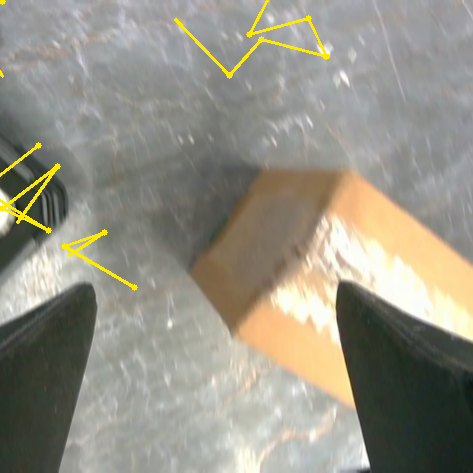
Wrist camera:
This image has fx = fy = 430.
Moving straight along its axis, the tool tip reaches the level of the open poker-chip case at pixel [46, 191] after 3.1 inches.
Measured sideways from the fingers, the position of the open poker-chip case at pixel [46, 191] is 3.4 inches to the left.
